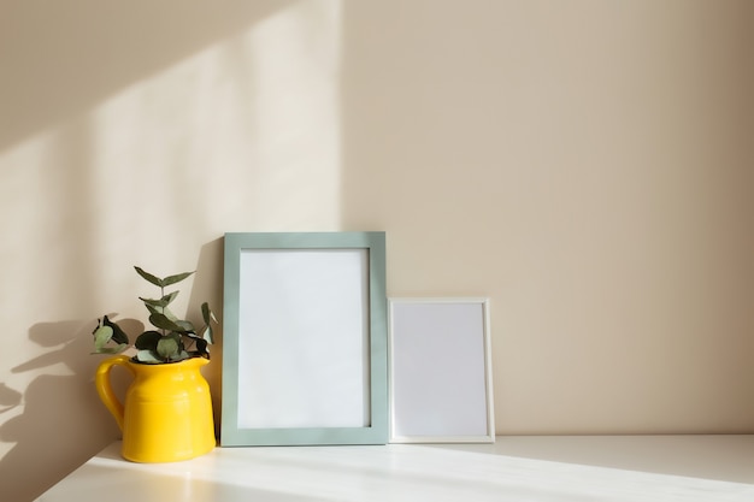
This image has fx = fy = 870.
* **est. length of the small white picture frame at (440, 371):** 6.4 in
* **the small white picture frame at (440, 371) - width:** 4.5 in
* **the sage green picture frame at (305, 340) real width:** 7.2 in
* **width of the yellow ceramic jug at (160, 409) in scene:** 5.2 in
* **approx. length of the jug handle at (107, 385):** 3.1 in
